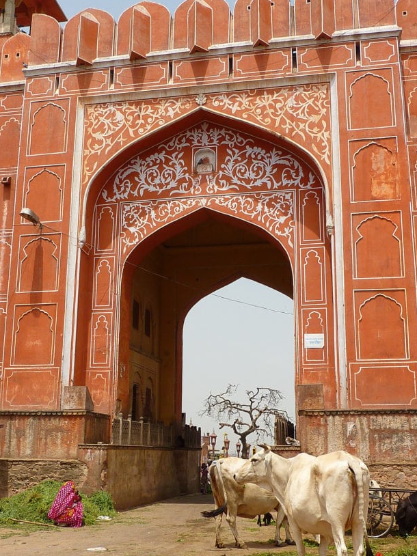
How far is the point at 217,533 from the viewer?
8.00 meters

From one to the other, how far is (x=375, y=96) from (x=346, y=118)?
74 cm

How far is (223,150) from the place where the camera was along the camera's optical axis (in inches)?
564

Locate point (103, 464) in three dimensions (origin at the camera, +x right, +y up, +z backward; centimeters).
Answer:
(-199, -354, -1175)

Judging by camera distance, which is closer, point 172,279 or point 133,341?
point 133,341

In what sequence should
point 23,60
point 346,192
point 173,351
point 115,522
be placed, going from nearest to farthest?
point 115,522, point 346,192, point 23,60, point 173,351

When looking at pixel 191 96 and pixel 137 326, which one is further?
pixel 137 326

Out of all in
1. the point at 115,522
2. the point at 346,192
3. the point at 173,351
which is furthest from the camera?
the point at 173,351

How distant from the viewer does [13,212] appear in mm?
14871

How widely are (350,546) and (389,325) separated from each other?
5.32m

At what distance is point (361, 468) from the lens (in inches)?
203

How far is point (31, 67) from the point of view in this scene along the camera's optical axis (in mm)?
14893

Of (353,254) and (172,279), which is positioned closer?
(353,254)

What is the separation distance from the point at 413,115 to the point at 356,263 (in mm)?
3740

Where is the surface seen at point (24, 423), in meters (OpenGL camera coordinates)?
(-3.66, -2.90, -12.34)

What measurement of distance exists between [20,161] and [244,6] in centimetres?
617

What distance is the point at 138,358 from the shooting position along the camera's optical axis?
695 inches

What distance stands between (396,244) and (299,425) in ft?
13.1

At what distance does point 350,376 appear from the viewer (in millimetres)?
11783

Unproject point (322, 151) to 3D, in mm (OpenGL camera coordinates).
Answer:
(2379, 2633, -13308)

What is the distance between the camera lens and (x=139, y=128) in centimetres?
1431

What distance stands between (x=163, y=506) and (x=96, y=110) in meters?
9.21

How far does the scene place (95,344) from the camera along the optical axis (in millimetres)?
13628
